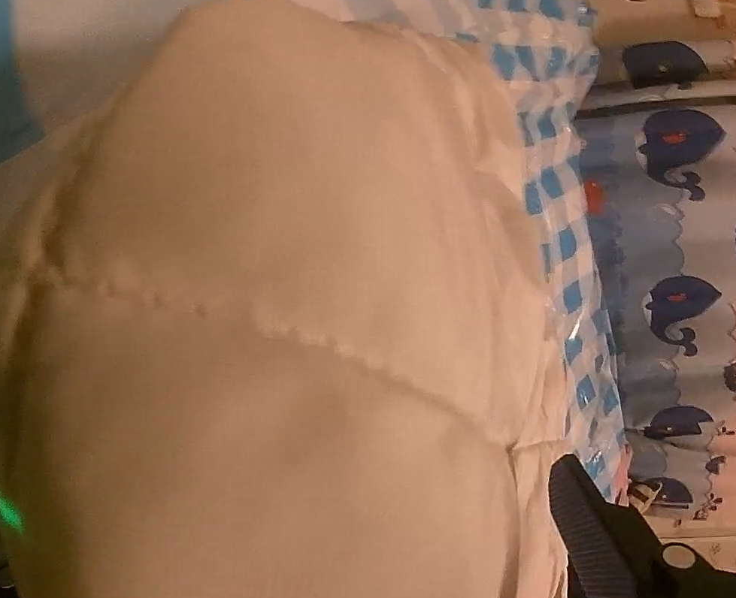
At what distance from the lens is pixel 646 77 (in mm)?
833

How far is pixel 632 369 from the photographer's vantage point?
1.17 m

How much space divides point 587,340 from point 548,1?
2.116 ft

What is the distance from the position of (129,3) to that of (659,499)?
1937 millimetres

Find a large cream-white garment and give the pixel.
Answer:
(254,378)

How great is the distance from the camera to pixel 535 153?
2.101ft

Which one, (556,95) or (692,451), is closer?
(556,95)

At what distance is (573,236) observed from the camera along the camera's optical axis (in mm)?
762

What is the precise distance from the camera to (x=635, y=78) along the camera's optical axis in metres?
0.85

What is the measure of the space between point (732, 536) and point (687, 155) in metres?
1.64

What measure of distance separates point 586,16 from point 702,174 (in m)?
0.53

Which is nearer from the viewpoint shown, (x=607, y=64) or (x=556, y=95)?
(x=556, y=95)

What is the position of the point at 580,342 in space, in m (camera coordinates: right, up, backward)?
(0.409, -0.078, -0.830)

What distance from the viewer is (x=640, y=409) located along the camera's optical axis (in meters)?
1.17

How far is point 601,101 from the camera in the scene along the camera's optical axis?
88.2cm

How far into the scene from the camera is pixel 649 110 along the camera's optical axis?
2.726 ft

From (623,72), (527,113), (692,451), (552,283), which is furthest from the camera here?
(692,451)

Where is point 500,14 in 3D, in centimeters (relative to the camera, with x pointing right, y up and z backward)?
(14.4, 33.1, -44.6)
